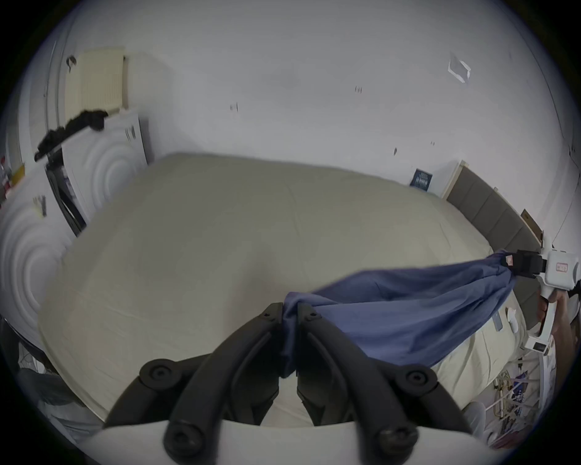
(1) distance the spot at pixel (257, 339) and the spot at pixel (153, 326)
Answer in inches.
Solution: 13.1 in
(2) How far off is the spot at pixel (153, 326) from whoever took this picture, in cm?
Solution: 24.0 cm
